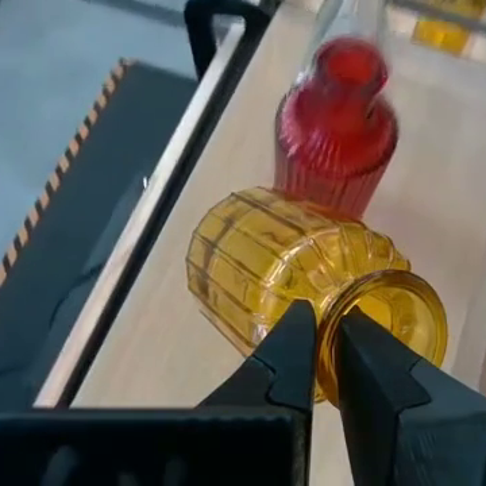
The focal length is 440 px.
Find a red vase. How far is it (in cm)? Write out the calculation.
Pixel: (336, 128)
Opposite edges: (282, 102), (396, 142)
Apparent size = √((396 - 282)² + (142 - 102)²) = 121 px
True size ≈ 5.6 cm
Distance from the camera = focal length × true size / apparent size = 440 × 5.6 / 121 = 20.4 cm
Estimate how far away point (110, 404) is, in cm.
24.6
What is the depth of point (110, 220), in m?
1.33
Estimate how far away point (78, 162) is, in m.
1.40
